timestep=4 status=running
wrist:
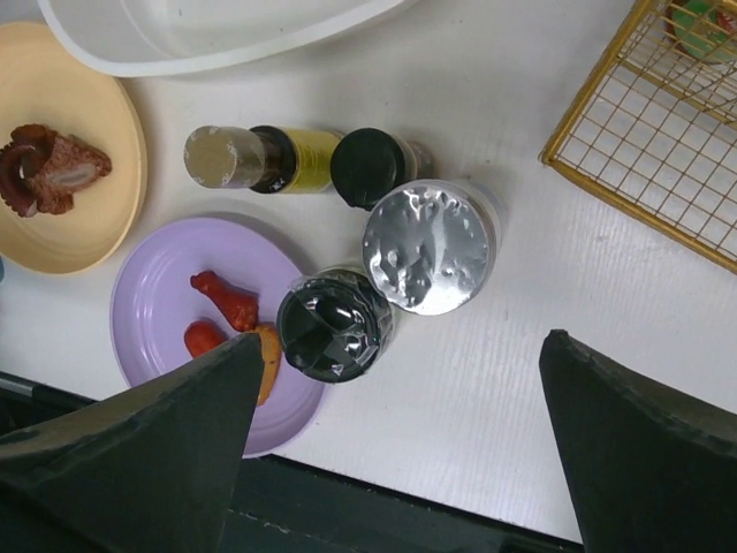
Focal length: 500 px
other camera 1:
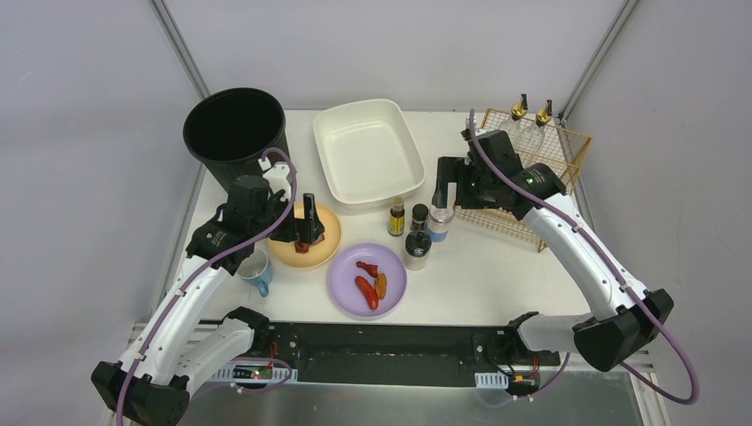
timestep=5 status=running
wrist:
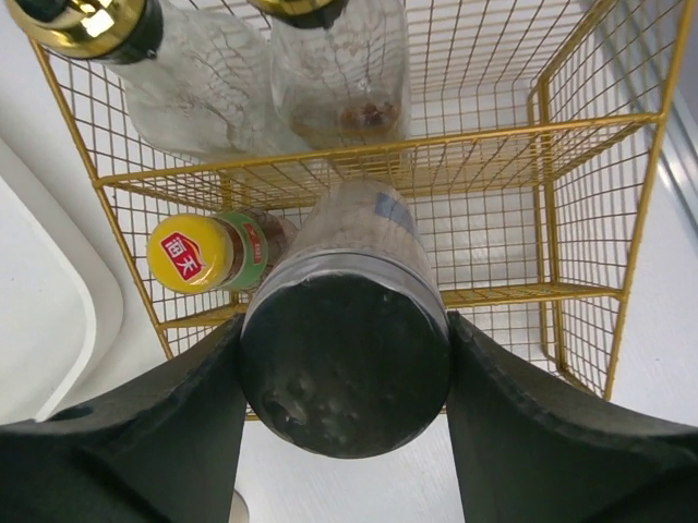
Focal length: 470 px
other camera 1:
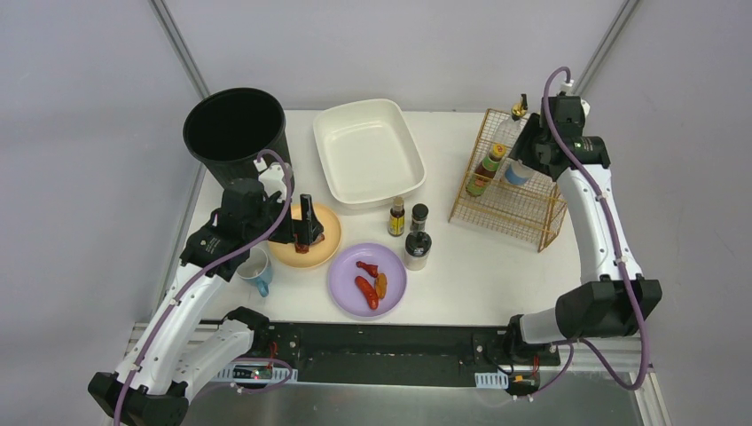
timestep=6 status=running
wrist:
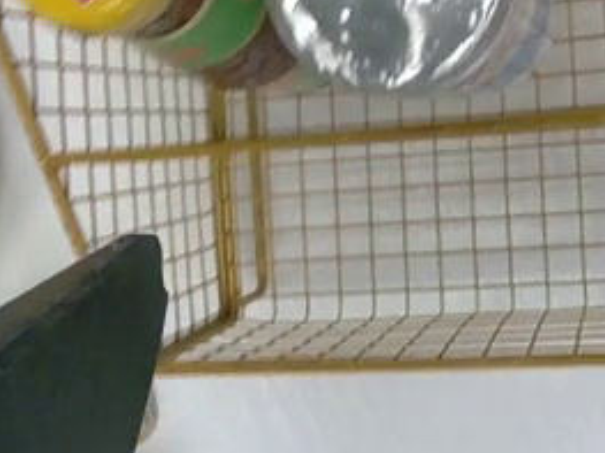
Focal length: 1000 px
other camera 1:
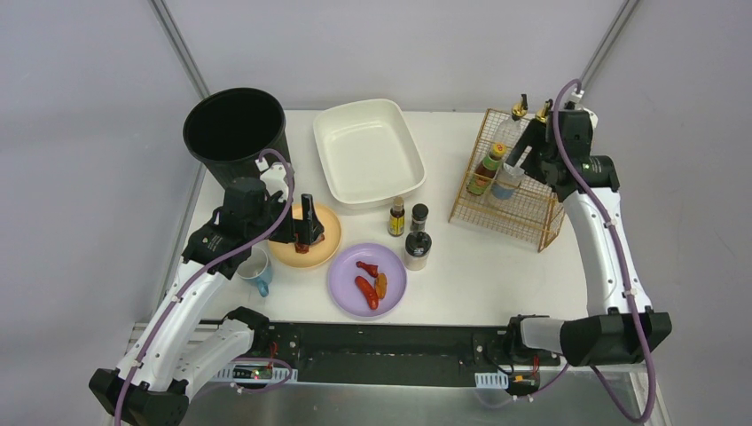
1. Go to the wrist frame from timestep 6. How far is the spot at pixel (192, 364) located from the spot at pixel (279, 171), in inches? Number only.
5.1
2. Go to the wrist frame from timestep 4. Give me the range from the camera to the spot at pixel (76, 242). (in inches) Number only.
17.8
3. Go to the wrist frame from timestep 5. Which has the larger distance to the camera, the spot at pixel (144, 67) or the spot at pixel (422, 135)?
spot at pixel (422, 135)
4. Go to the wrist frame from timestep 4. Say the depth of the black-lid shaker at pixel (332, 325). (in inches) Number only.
10.6
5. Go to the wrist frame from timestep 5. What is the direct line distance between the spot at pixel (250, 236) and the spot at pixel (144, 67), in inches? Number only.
3.9
